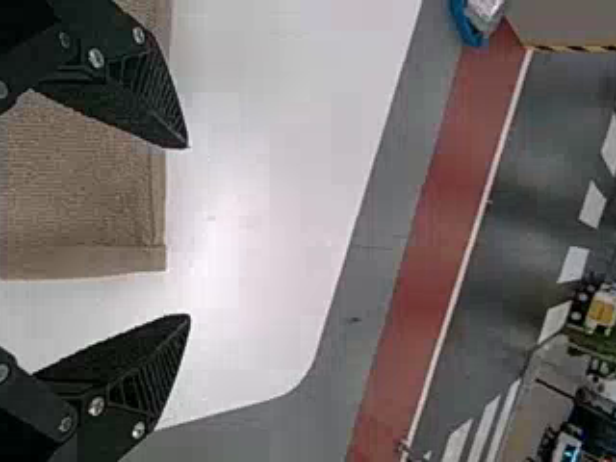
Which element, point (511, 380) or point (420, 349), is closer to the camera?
point (420, 349)

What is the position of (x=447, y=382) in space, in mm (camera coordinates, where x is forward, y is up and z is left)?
(3303, -1230, -1137)

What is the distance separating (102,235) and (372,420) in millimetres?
2548

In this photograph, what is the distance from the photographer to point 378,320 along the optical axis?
2.166m

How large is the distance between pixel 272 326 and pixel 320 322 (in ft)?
0.203

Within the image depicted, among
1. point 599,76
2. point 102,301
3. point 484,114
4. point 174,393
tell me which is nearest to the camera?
point 102,301

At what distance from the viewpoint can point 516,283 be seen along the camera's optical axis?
400.1 cm

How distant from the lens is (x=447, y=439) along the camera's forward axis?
3751mm

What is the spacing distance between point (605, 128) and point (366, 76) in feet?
20.510

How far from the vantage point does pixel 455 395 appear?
3549 millimetres

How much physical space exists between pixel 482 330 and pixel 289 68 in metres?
3.792

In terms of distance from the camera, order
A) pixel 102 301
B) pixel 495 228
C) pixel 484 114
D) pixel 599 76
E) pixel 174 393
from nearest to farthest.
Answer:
pixel 102 301 → pixel 174 393 → pixel 484 114 → pixel 495 228 → pixel 599 76

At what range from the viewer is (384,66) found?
1.196ft

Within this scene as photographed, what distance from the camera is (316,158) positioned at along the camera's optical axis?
0.337m

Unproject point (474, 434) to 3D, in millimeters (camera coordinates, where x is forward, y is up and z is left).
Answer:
(4432, -2238, -1833)

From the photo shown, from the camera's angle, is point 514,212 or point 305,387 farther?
point 514,212

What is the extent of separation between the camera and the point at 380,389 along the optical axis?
241.9cm

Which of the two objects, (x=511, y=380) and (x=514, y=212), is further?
(x=511, y=380)

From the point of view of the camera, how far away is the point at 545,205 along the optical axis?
3996 millimetres

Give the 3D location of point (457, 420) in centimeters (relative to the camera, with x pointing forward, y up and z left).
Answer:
(379.1, -177.9, -139.9)

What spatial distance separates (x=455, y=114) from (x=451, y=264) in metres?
1.001

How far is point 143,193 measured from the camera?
0.245m

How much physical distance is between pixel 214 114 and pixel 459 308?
9.998 feet
